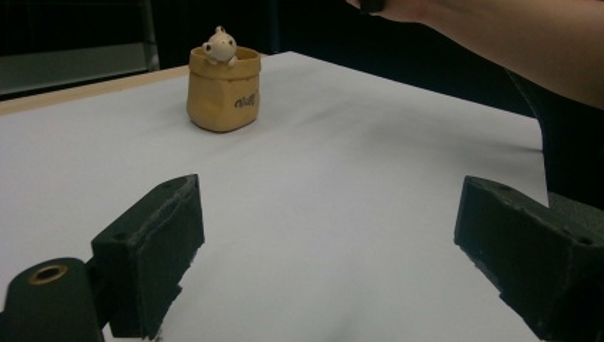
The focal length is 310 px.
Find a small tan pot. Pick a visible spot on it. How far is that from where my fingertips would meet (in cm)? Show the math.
Where the fingertips would meet: at (328, 191), depth: about 11.4 cm
Small tan pot: at (222, 99), depth: about 32.4 cm
Forward = object depth - fingertip depth = 32.4 - 11.4 = 21.0 cm
Right of the fingertips: about -9.3 cm
Down from the fingertips: about -8.3 cm
Total distance = sqrt(forward^2 + right^2 + down^2) = sqrt(21.0^2 + (-9.3)^2 + (-8.3)^2) = 24.4 cm
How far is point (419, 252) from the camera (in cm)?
23.2
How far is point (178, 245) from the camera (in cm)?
8.1
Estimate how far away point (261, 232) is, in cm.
22.8
